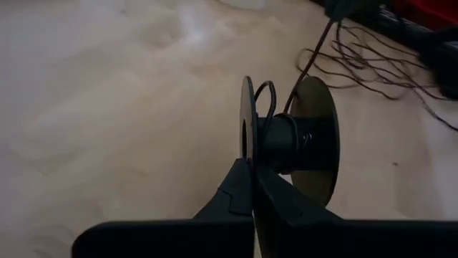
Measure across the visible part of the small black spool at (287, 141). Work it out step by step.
Actual size ≈ 5.3 cm
Edge pixels: (240, 141), (338, 141)
Size in the image = 338 - 240 = 98 px
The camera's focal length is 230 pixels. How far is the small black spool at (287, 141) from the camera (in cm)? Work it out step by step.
Distance = focal length · actual size / size in the image = 230 · 5.3 / 98 = 12.4 cm
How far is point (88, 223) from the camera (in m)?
0.12
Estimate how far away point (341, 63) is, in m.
0.34
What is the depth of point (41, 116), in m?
0.16
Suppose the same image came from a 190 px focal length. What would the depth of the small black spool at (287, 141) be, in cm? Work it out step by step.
Distance = focal length · actual size / size in the image = 190 · 5.3 / 98 = 10.3 cm
